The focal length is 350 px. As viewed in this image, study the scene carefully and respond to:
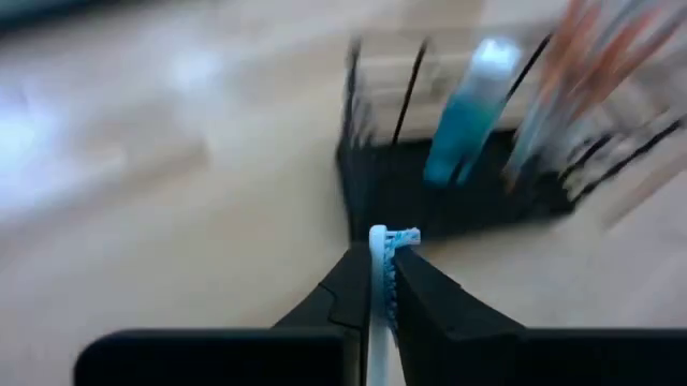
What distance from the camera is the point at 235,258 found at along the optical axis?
0.699 ft

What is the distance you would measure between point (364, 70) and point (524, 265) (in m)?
0.20

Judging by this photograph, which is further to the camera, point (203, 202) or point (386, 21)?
point (386, 21)

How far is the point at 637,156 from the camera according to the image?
270 mm

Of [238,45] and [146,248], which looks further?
[238,45]

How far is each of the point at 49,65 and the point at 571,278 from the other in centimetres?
41.9

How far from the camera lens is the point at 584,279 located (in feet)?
0.72

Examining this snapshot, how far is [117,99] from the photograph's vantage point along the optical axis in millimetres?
266

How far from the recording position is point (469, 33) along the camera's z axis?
327mm

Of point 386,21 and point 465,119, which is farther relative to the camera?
point 386,21

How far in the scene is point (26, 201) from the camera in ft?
0.73

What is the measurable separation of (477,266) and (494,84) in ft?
0.36

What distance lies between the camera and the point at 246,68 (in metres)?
0.29

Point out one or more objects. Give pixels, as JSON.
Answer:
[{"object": "blue toothbrush", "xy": [378, 257]}]

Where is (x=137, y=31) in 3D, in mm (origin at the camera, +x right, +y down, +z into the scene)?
(-184, -145, 303)

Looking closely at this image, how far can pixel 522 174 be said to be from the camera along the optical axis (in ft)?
0.77

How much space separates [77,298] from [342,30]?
287mm

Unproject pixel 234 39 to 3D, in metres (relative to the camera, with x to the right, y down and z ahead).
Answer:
(-0.099, -0.139, 0.305)
